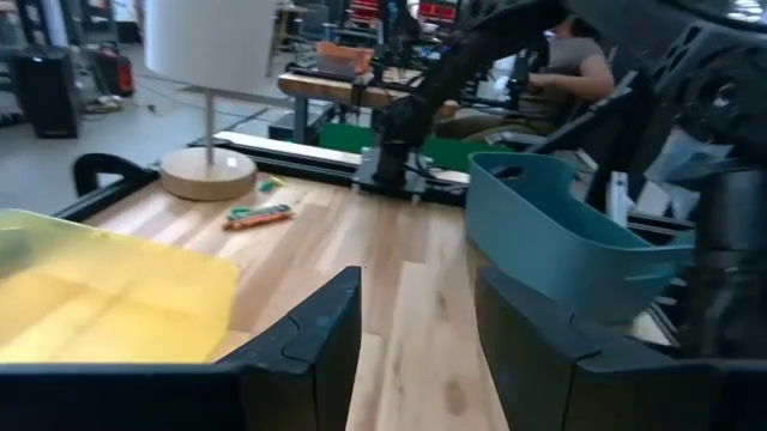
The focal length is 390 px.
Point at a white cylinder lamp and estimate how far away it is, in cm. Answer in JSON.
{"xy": [211, 89], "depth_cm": 56.1}
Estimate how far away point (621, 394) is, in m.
0.050
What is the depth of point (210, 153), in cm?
61.9
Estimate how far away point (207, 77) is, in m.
0.505
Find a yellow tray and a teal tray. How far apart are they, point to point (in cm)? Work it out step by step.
Yellow tray: pixel (108, 298), depth ~ 37.9 cm
Teal tray: pixel (563, 234), depth ~ 39.0 cm
Offset across the image ~ 45.8 cm
Depth offset = 39.0 - 37.9 = 1.1 cm
Distance = sqrt(offset across the image**2 + depth offset**2) = sqrt(45.8**2 + 1.1**2) = 45.8 cm
